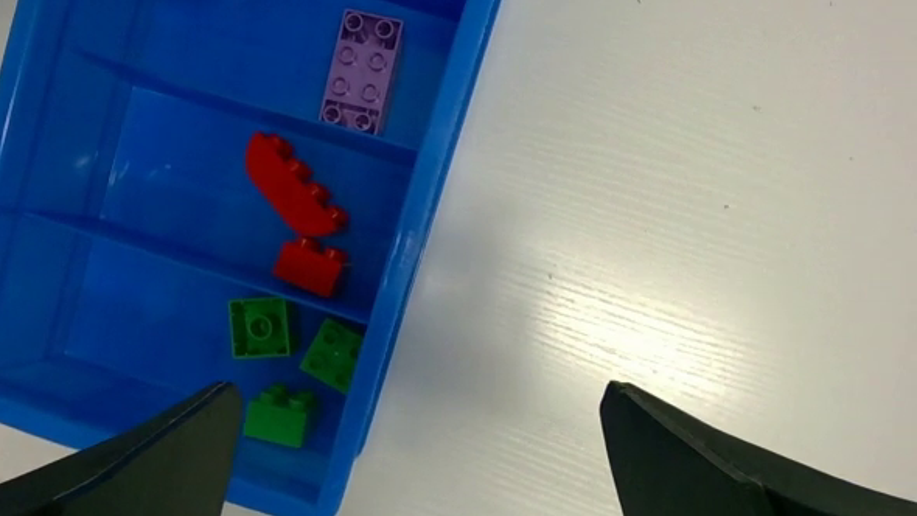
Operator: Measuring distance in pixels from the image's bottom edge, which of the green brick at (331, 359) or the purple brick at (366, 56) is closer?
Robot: The green brick
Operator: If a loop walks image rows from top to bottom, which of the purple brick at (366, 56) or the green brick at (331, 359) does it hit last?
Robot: The green brick
